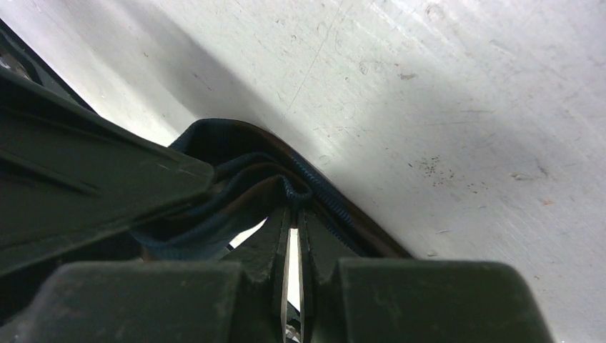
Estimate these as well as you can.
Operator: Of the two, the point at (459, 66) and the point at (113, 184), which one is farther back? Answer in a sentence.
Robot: The more distant is the point at (113, 184).
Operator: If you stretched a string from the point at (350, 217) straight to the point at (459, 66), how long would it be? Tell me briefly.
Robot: Estimated: 2.9 in.
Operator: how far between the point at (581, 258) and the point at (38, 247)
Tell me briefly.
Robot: approx 5.6 in
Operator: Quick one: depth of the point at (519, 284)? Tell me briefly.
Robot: 1.3 in, roughly.
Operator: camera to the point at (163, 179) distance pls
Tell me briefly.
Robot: About 4.1 in from the camera.
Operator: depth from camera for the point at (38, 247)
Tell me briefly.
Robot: 3.2 in or so.
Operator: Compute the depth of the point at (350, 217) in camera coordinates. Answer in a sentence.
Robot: It's 4.9 in away.
